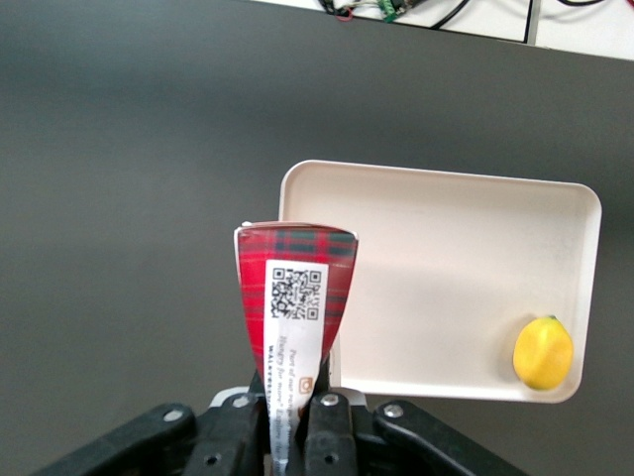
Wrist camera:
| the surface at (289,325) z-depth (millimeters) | 116 |
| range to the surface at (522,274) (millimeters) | 465 |
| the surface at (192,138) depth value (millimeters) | 440 |
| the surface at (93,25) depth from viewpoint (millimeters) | 428 |
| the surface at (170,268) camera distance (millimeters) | 447 |
